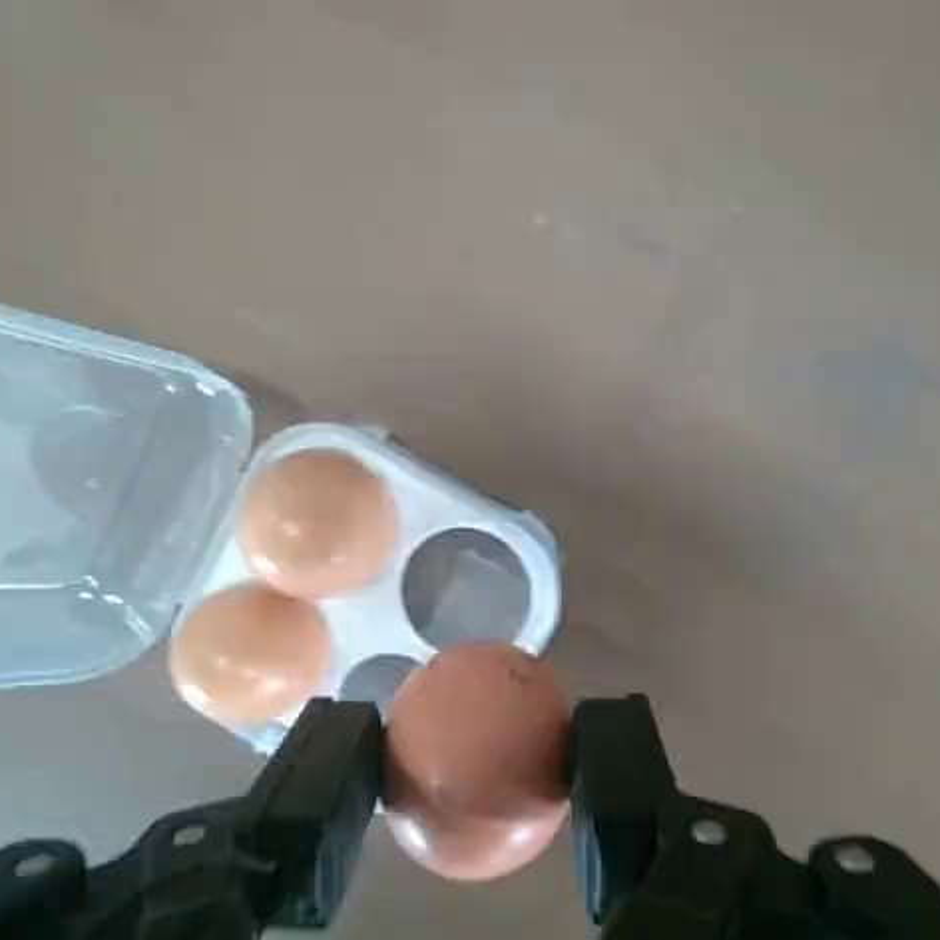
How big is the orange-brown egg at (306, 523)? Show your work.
Actual size ~ 4.3 cm
Edges: (239, 523), (397, 523)
Size in pixels = 397 - 239 = 158 px
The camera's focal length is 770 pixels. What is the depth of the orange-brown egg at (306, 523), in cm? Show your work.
Distance = focal length * actual size / size in pixels = 770 * 4.3 / 158 = 21.0 cm
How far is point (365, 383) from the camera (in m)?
0.256
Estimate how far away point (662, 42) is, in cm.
23.0
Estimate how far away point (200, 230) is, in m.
0.255
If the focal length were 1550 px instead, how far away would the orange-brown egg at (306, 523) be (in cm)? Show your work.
Distance = focal length * actual size / size in pixels = 1550 * 4.3 / 158 = 42.2 cm
